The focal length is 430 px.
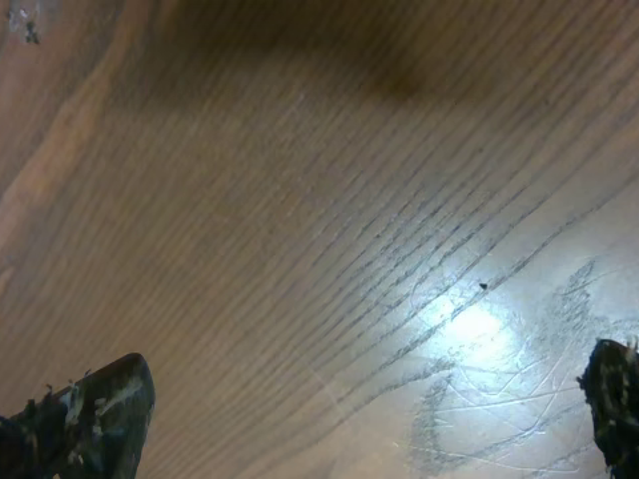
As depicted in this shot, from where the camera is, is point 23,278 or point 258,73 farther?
point 23,278

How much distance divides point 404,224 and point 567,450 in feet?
0.429

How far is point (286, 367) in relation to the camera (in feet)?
0.673

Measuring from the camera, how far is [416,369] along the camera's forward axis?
0.191 metres

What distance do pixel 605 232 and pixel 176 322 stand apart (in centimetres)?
18.9

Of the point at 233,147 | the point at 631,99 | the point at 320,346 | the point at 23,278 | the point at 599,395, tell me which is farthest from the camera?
the point at 23,278

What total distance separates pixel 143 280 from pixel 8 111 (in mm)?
90

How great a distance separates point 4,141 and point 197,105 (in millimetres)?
92

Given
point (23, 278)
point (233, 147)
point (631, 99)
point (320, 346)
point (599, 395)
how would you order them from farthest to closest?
1. point (23, 278)
2. point (320, 346)
3. point (233, 147)
4. point (631, 99)
5. point (599, 395)

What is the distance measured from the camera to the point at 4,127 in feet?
0.643

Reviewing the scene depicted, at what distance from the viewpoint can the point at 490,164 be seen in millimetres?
156

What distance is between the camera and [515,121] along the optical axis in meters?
0.150

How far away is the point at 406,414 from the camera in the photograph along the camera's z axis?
199 millimetres

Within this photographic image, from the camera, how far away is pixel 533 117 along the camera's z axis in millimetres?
148

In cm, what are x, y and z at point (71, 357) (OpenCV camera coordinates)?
(-12.6, 6.0, 23.1)

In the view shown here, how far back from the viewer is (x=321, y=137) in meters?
0.167

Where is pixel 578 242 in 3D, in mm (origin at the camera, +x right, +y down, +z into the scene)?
(100, 1, 158)

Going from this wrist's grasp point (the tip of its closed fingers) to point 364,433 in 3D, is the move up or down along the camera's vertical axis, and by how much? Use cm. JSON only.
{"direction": "down", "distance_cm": 5.9}

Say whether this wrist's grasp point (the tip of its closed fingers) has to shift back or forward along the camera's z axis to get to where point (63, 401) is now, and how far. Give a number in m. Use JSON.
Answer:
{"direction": "back", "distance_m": 0.019}

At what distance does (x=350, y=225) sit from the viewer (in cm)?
17.6

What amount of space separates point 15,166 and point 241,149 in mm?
106

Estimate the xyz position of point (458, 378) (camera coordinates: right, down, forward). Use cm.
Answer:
(6.2, 6.2, 18.8)

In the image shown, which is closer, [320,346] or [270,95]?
[270,95]

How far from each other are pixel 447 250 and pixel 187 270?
115 mm

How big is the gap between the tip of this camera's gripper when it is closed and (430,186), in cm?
9.5

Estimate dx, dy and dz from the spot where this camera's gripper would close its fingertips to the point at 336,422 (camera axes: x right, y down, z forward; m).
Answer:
(0.000, 0.054, 0.115)

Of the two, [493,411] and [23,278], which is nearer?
[493,411]
